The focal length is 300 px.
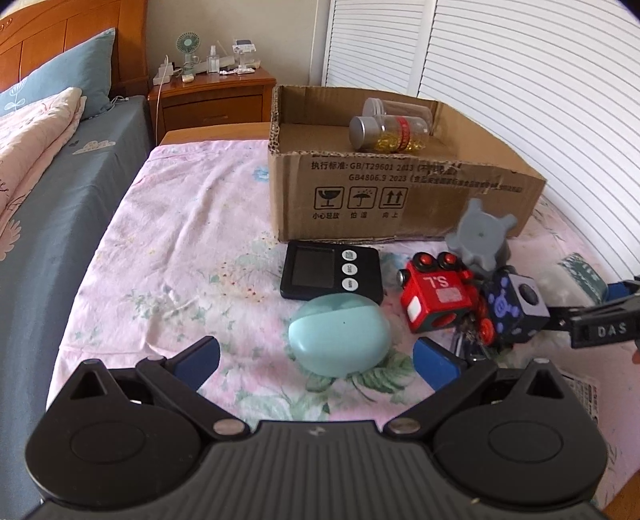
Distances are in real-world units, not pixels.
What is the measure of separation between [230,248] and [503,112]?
0.613 metres

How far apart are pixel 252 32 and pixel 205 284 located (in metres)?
1.412

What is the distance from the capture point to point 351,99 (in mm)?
369

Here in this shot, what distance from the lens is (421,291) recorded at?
0.173 metres

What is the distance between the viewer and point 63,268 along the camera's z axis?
31.1 centimetres

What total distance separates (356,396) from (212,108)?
1.087m

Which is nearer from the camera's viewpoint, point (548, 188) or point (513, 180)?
point (513, 180)

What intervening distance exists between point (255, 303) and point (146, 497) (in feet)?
0.522

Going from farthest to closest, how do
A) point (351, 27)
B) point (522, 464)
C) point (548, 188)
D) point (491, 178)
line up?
point (351, 27) → point (548, 188) → point (491, 178) → point (522, 464)

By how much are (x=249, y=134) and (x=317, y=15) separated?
122.6 centimetres

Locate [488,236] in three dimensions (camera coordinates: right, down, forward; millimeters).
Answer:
(110, -20, 168)

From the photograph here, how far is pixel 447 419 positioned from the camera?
2.50 inches

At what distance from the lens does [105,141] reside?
58.4cm

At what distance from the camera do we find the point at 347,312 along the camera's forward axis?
168 millimetres

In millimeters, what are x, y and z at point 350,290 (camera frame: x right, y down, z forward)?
(22, 14, 196)

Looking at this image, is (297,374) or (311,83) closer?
(297,374)

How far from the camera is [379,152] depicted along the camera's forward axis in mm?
326

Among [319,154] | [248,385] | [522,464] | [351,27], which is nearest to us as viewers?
[522,464]

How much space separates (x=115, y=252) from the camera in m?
0.213

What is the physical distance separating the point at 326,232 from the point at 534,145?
1.688 ft

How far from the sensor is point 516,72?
0.403 metres

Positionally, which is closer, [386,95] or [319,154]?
[319,154]

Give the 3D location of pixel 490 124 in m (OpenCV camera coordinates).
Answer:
(0.382, -0.318, 0.522)
